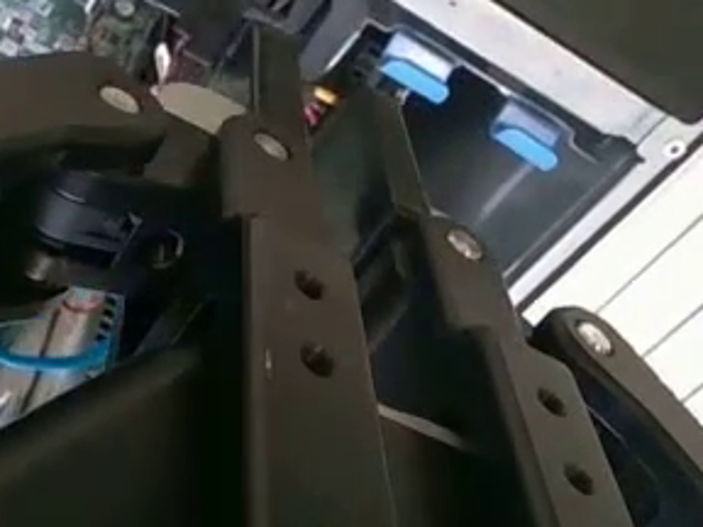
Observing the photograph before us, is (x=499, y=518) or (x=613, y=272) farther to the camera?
(x=613, y=272)

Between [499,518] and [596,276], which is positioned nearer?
[499,518]

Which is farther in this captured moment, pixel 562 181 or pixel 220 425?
pixel 562 181

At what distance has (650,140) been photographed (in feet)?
0.69

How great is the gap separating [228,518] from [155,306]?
0.04m

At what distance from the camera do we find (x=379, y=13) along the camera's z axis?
0.21 metres

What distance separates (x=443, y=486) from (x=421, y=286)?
0.04 meters

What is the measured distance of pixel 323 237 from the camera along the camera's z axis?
4.20 inches

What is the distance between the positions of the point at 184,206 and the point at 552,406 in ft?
0.15

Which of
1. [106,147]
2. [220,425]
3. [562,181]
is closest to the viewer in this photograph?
[220,425]

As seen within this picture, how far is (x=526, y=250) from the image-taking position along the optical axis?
9.58 inches

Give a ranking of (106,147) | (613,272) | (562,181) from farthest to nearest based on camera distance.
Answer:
(613,272) > (562,181) > (106,147)

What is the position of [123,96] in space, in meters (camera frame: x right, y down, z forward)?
(-0.028, -0.020, 0.115)

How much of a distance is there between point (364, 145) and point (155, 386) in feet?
0.23

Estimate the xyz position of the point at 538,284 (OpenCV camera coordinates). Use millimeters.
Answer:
(44, 4, 239)

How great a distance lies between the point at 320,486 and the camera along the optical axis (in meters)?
0.07

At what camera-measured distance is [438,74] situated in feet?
0.70

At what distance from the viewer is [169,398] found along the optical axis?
8.4cm

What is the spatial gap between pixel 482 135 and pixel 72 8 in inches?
6.42

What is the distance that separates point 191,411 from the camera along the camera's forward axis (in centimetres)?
8.4

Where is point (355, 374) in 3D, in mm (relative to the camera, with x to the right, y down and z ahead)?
(0, 10, 88)

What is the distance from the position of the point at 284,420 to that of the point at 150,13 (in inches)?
11.63

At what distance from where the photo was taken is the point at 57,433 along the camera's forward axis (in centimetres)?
7.6
